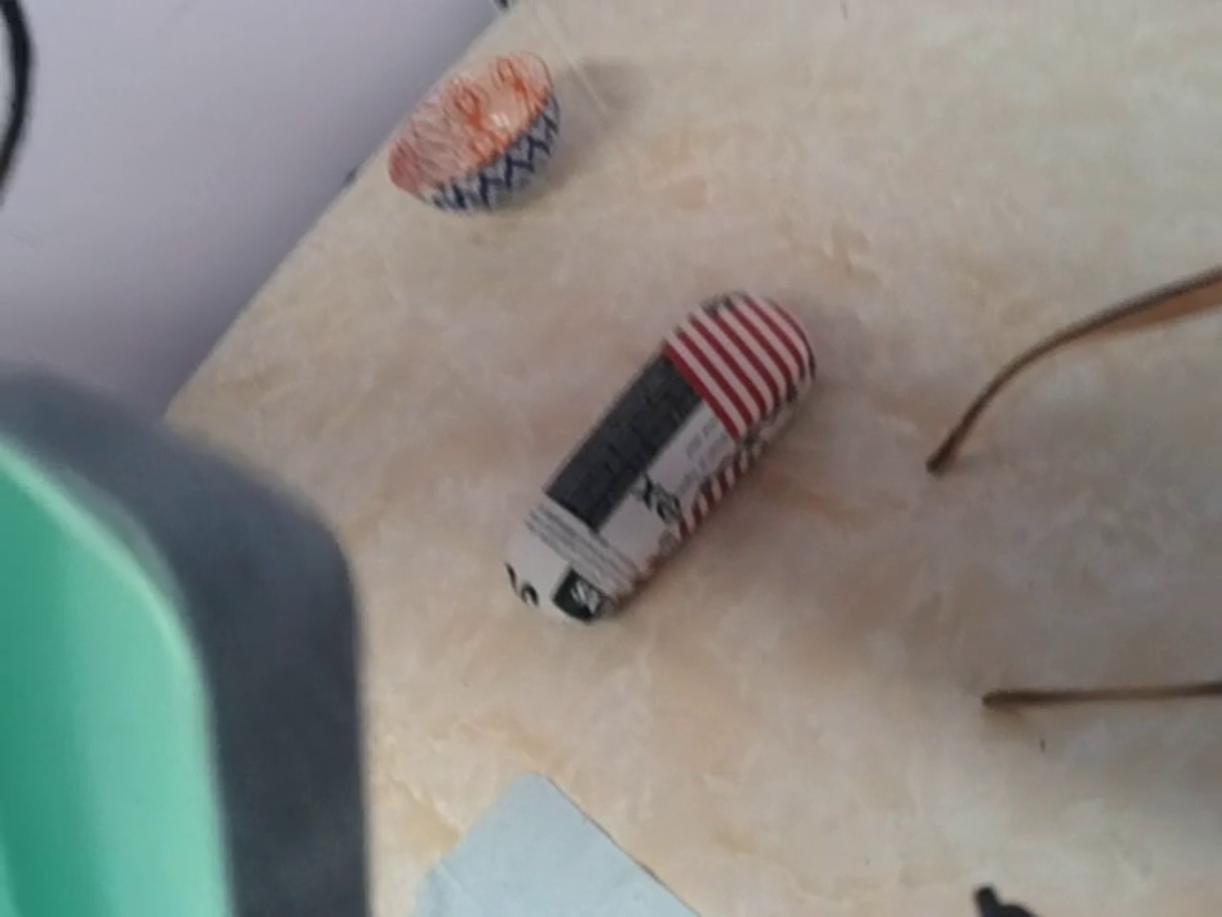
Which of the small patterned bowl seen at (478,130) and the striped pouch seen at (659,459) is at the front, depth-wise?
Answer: striped pouch
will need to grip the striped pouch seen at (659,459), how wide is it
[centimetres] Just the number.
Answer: 5.7
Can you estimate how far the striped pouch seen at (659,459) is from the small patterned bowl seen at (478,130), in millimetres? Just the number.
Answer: 344
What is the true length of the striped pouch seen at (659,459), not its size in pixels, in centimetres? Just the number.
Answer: 15.6
